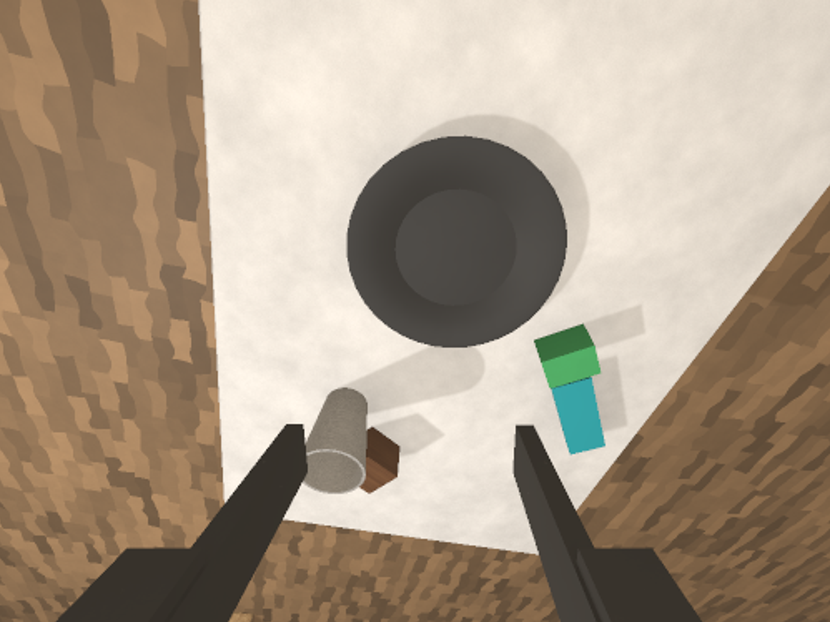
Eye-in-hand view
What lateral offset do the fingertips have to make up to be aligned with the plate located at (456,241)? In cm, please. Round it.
right 3
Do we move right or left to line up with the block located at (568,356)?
right
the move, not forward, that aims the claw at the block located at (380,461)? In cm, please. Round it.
left 5, down 17
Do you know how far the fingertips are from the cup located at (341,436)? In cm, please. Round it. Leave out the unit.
27
